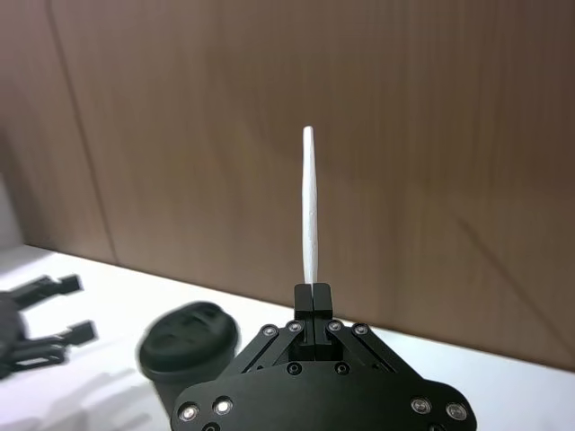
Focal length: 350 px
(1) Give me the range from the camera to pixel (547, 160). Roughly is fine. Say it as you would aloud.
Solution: Thirty centimetres
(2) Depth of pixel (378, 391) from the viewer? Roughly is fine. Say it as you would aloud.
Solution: Eleven centimetres
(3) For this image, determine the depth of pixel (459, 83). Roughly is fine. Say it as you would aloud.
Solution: Thirty-one centimetres
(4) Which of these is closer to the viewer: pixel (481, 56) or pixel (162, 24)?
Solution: Pixel (481, 56)
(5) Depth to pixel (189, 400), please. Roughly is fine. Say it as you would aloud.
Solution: Eleven centimetres
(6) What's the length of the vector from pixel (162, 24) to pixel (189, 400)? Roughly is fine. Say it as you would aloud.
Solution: Forty-three centimetres
